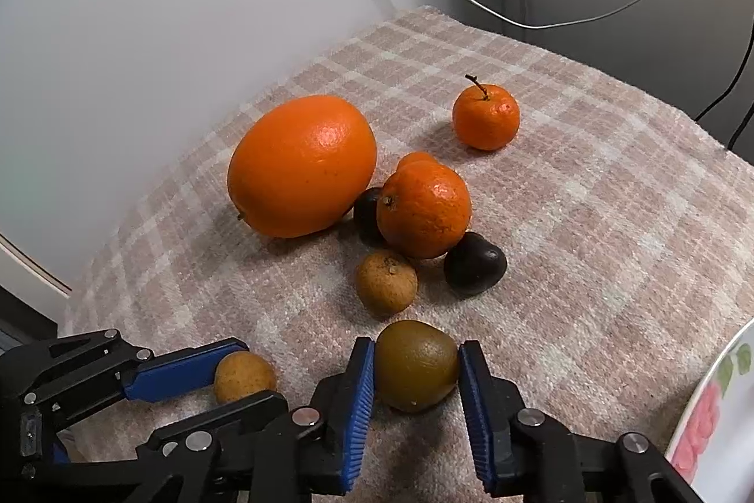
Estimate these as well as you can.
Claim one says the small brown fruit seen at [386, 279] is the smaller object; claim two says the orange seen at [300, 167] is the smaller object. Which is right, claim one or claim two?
claim one
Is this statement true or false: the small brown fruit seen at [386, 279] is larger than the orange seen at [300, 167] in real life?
false
